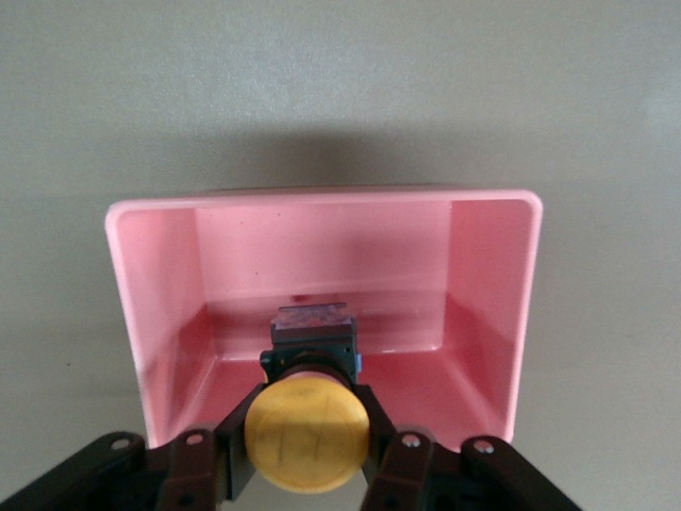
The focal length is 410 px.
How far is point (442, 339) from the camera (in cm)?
23.5
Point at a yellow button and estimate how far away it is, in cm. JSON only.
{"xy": [305, 426], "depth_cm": 12.2}
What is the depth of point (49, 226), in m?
0.200
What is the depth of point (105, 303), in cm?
21.4
